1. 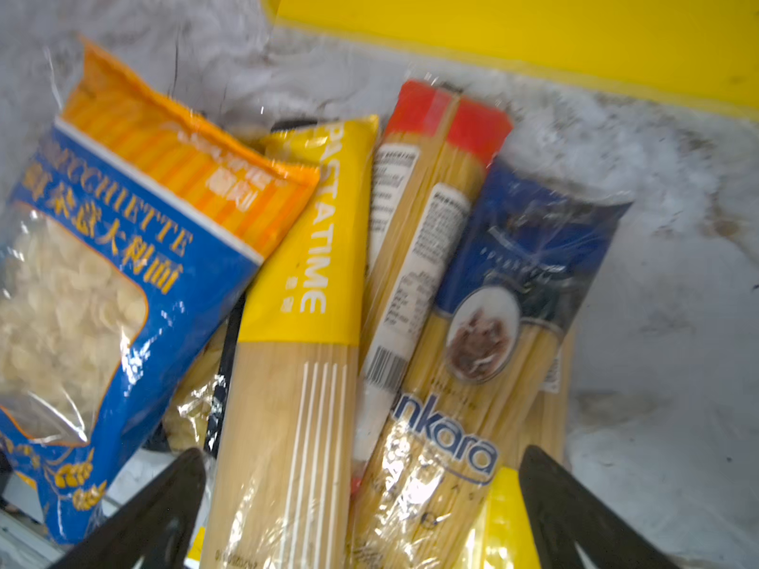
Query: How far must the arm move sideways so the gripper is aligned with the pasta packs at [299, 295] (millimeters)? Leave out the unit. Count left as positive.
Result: 35
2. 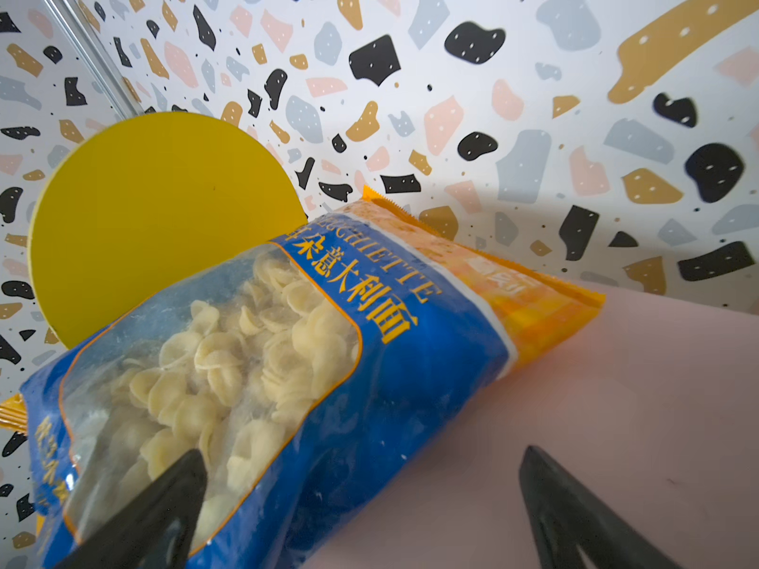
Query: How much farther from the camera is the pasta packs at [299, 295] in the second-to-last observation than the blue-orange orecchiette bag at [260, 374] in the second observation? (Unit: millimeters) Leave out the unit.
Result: 56
